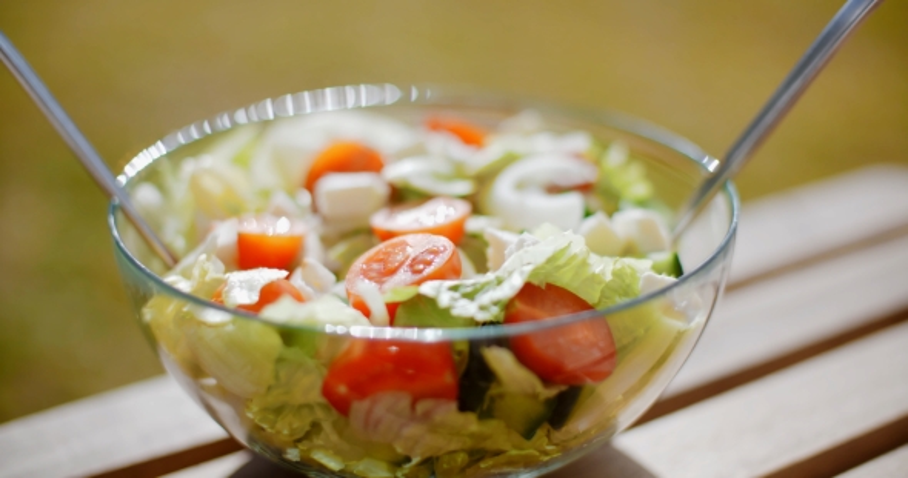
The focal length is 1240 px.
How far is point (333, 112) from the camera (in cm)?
51.9
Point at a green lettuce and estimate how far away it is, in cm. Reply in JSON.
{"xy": [542, 271], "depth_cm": 36.5}
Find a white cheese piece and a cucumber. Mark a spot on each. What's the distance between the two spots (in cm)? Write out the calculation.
White cheese piece: pixel (313, 312), depth ≈ 34.7 cm
Cucumber: pixel (520, 412), depth ≈ 34.6 cm
Offset in the image plane ≈ 6.5 cm
Depth offset = 34.7 − 34.6 = 0.1 cm
Straight-line distance = √(offset in the image plane² + depth offset²) = √(6.5² + 0.1²) = 6.5 cm
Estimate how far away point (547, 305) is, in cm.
36.5
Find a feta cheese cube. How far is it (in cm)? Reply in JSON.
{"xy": [351, 195], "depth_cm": 45.3}
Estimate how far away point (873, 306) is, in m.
0.513
